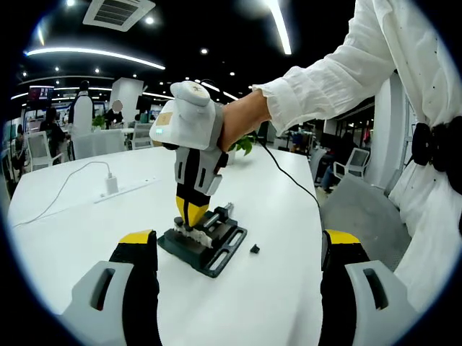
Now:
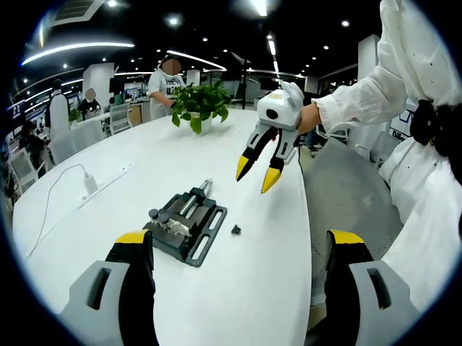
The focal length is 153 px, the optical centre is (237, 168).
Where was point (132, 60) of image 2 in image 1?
[161, 83]
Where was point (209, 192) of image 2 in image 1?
[231, 214]
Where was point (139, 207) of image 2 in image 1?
[160, 216]
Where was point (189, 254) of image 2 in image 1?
[207, 264]
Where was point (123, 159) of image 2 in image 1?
[147, 172]
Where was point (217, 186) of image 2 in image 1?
[238, 210]
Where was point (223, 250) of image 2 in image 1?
[241, 265]
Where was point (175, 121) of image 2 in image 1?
hidden
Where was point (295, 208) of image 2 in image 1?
[311, 236]
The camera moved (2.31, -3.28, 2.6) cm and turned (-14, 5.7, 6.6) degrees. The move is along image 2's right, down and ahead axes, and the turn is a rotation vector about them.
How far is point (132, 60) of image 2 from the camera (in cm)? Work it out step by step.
In image 1: (161, 83)
Lens distortion: too large to triangulate
Depth ~ 350.2 cm
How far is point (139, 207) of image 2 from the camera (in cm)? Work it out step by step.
In image 1: (160, 216)
Lens distortion: too large to triangulate
Depth ~ 30.4 cm
